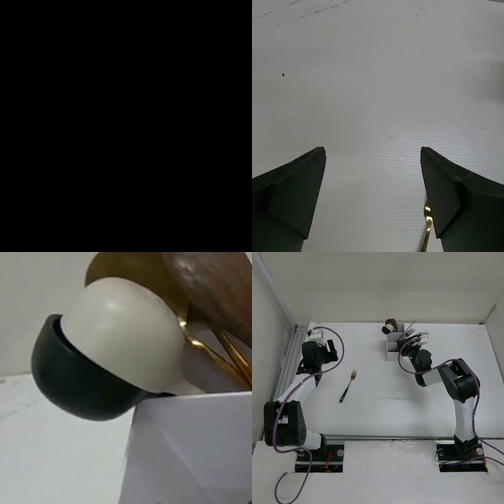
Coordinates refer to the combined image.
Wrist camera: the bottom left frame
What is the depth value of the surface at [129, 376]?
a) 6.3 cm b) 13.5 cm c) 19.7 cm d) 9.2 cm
c
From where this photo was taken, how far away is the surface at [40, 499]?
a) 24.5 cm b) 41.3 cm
b
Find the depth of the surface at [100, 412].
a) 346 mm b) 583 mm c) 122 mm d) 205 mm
d
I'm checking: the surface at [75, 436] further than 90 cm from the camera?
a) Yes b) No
b
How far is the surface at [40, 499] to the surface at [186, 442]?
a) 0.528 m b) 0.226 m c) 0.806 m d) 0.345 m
b
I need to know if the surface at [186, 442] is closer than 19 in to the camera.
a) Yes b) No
a
